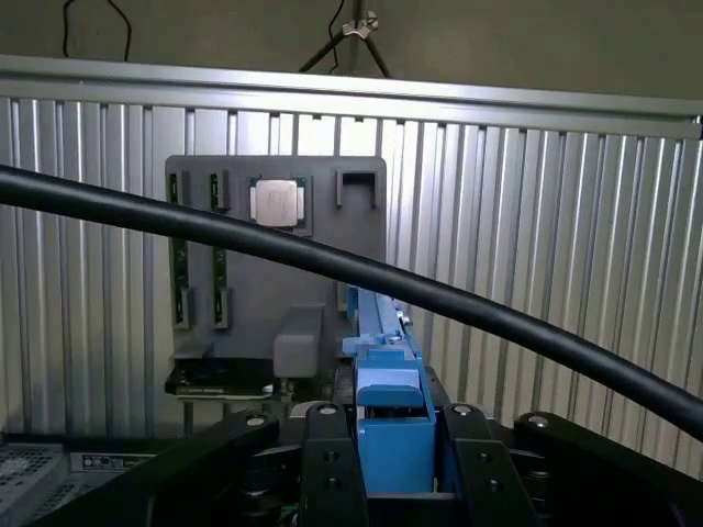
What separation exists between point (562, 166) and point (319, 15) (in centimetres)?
106.5

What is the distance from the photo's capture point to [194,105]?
40.4 centimetres

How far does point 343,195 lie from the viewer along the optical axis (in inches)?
16.08

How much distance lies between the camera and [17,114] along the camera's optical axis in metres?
0.399

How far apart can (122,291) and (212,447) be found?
1.249 feet

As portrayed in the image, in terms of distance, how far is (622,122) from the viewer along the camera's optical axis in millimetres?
429

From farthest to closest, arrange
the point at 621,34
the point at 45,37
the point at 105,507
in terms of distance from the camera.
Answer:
1. the point at 621,34
2. the point at 45,37
3. the point at 105,507

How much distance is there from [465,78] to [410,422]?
52.88 inches

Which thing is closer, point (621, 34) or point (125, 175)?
point (125, 175)

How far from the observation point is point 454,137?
420mm

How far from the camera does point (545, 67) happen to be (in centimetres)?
128.4

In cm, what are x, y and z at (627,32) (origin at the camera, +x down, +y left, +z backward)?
(-71.5, -83.7, -129.4)

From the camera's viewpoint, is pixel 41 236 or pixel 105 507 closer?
pixel 105 507

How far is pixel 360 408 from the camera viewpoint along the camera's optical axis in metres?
0.119

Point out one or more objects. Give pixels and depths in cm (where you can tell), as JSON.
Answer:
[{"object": "black cable", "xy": [331, 265]}, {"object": "blue carrier", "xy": [390, 407], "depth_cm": 11.8}]

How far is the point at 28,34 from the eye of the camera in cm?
116.8

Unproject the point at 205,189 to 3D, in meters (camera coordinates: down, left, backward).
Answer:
(-0.073, 0.134, -0.399)

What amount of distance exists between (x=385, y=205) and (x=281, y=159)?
0.107m
